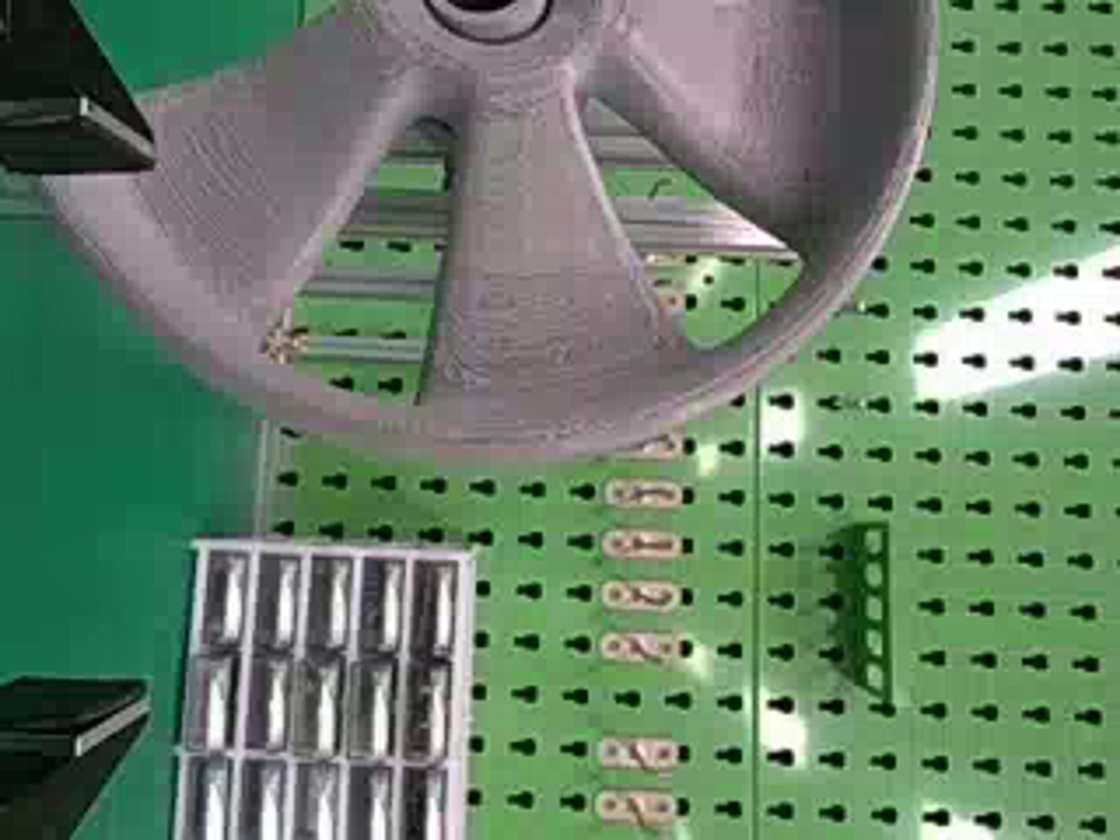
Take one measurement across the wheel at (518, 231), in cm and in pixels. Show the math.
Real span ≈ 22.9 cm
Opposite edges: (71, 231), (887, 231)
Span in the image = 887 − 71 = 816 px
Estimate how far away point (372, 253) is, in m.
0.794
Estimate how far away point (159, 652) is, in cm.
57.0
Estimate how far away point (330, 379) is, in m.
0.779
